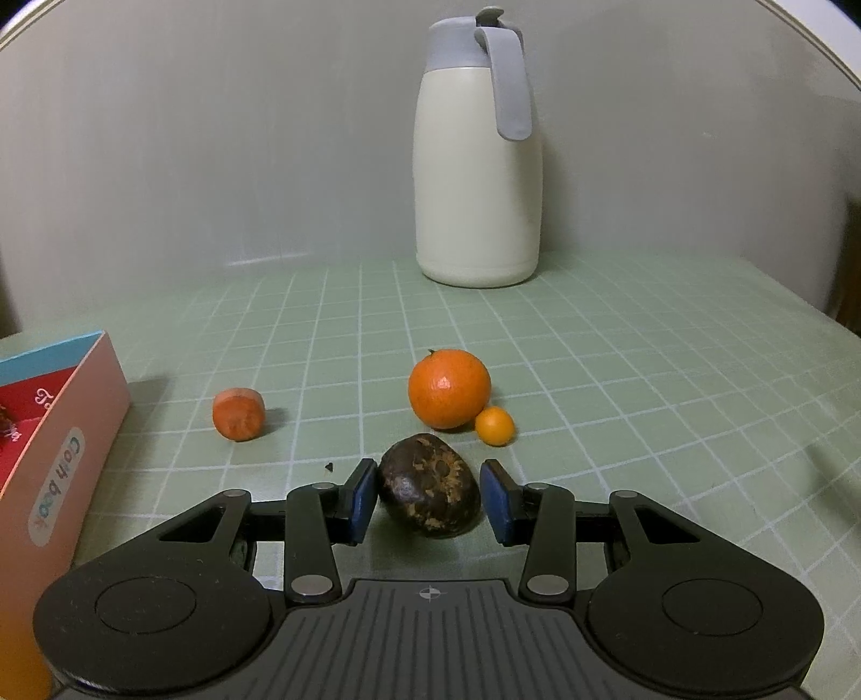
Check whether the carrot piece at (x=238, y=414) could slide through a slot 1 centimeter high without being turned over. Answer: No.
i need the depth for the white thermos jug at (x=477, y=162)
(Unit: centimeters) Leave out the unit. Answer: 31.1
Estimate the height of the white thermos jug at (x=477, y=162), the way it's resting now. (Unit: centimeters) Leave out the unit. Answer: 24.8
